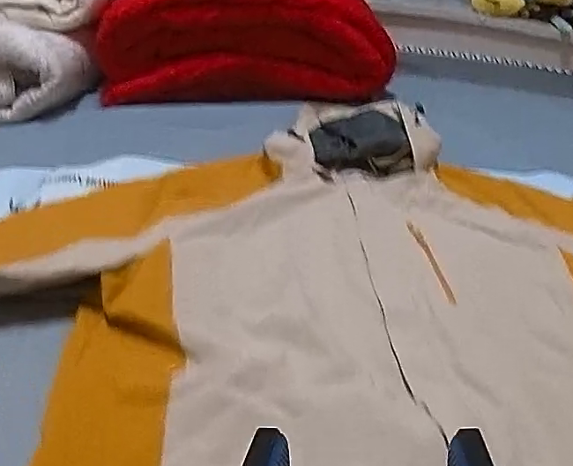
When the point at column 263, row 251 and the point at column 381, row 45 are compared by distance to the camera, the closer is the point at column 263, row 251.
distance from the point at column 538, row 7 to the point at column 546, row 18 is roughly 4.9 cm
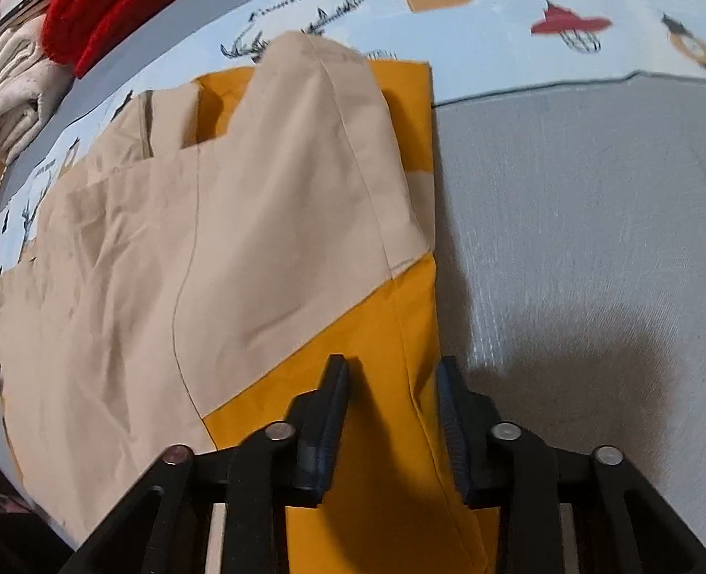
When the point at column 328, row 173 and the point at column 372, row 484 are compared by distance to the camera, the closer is the point at column 372, row 484.
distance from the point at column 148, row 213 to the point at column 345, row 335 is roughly 17.2 cm
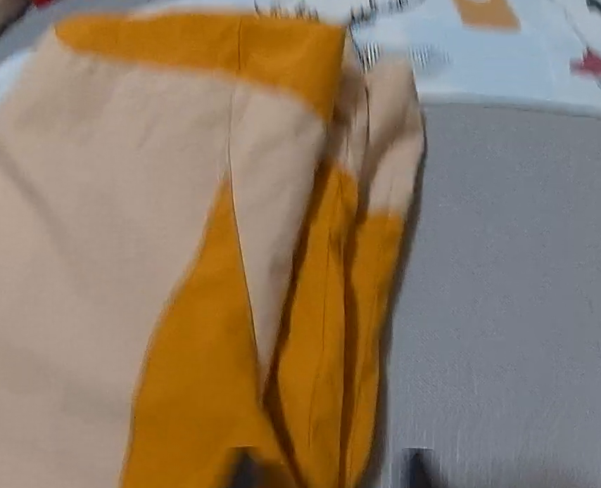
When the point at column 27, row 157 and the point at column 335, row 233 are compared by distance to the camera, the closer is the point at column 335, row 233.
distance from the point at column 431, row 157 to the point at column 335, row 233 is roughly 11.5 cm
